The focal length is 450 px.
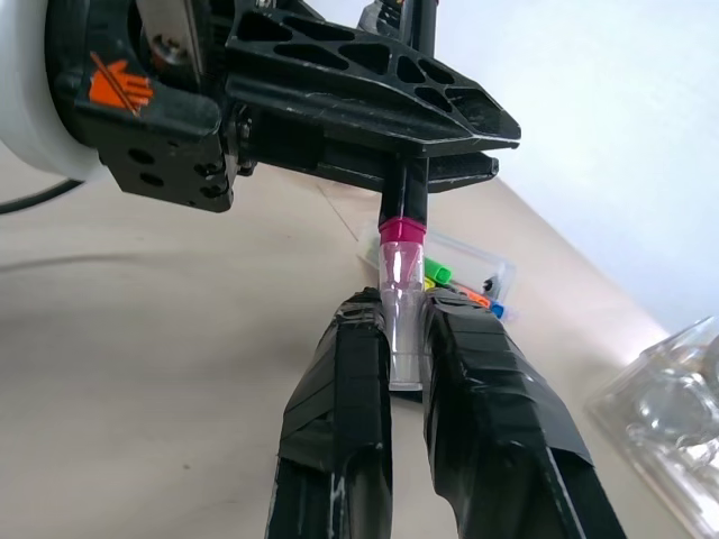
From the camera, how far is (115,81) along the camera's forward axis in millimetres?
85

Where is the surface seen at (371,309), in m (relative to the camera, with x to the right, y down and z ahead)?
(0.003, 0.008, 0.091)

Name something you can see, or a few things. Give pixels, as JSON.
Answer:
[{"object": "clear cap", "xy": [402, 327]}]

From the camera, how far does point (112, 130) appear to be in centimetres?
8.8

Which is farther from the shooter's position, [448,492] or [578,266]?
[578,266]

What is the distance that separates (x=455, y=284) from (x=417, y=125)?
0.21 meters

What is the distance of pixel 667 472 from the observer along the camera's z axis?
330 millimetres

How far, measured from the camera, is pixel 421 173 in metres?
0.11

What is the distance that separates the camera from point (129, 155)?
96 mm

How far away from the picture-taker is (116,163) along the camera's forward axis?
100mm

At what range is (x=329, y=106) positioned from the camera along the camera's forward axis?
0.10 meters

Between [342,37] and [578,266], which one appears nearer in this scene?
[342,37]

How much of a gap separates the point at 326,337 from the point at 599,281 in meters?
0.60

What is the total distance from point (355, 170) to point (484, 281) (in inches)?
8.95

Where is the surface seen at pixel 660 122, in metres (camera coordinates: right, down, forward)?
(0.448, -0.214, 0.644)

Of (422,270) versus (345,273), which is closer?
(422,270)

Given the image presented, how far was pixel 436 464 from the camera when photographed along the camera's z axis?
0.230 ft
